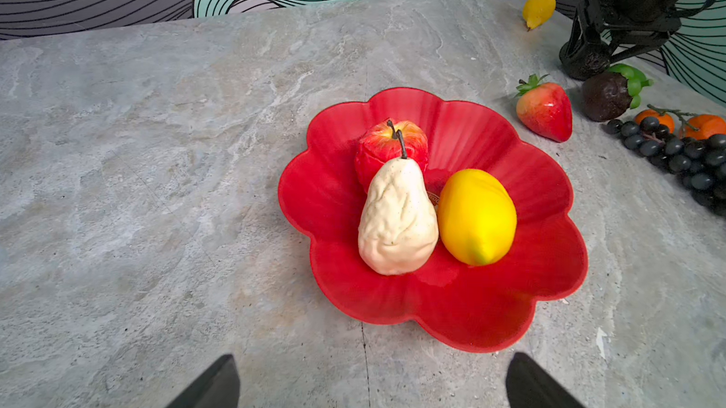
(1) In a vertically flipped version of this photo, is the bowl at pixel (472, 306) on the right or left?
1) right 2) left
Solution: 1) right
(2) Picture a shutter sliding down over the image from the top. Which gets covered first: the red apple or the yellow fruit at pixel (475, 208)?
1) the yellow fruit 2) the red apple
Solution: 2) the red apple
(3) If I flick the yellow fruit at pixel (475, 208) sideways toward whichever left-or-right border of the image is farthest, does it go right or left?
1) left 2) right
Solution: 1) left
